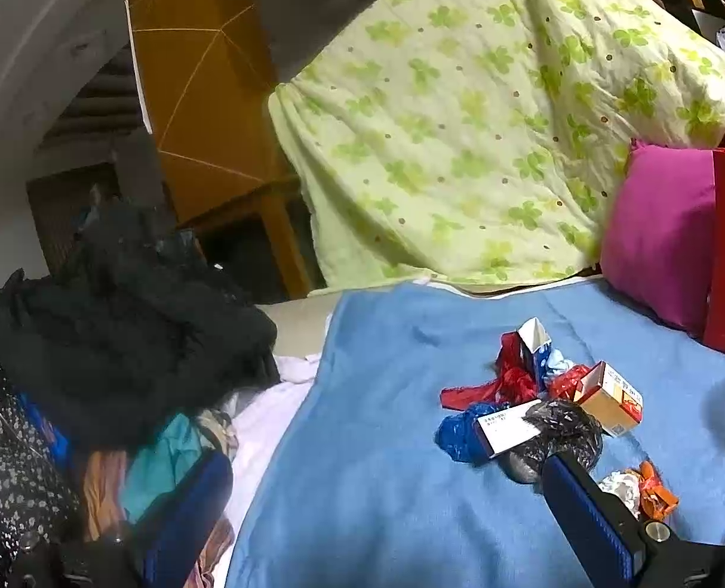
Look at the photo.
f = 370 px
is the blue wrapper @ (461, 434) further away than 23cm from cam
Yes
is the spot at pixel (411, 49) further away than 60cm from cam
Yes
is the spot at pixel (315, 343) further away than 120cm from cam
No
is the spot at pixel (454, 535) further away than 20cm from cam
Yes
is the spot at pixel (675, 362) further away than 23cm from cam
Yes
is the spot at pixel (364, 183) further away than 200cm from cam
No
